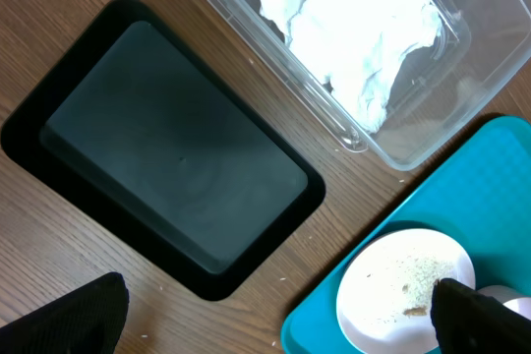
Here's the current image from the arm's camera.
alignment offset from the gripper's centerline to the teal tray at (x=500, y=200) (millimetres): right by 285 and down by 136
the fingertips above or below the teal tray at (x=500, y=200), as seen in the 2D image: below
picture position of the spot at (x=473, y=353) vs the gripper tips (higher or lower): lower
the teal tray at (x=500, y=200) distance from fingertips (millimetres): 429
